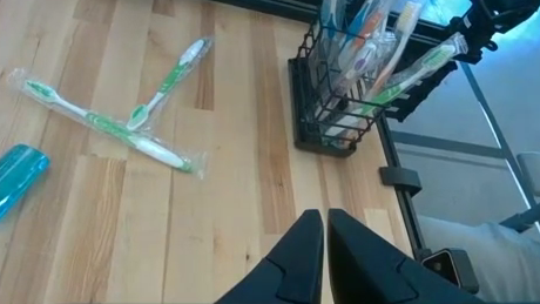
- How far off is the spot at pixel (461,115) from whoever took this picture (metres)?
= 2.050
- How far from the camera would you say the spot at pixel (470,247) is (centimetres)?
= 68.9
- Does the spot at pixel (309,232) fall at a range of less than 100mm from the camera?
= yes
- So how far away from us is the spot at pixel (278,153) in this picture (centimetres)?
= 45.2
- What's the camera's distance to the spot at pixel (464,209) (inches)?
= 65.2
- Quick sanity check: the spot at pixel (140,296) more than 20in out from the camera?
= no
